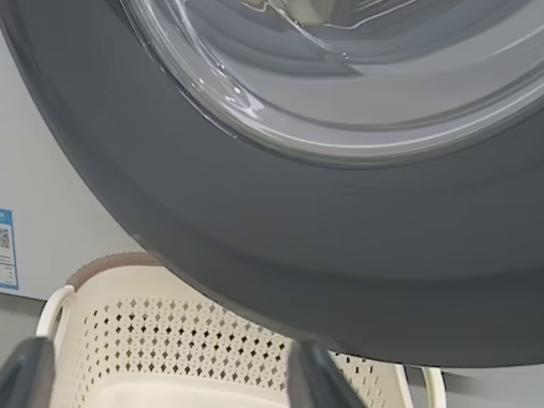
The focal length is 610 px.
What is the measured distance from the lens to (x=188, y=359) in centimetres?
56.7

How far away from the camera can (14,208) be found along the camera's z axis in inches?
20.60

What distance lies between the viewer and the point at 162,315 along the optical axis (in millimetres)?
541

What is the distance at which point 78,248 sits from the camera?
548mm

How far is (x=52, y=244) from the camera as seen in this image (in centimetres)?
54.7

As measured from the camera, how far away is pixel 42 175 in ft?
1.637

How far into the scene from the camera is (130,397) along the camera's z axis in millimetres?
546

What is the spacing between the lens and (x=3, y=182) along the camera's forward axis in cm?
50.5

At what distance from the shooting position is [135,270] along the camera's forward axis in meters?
0.511
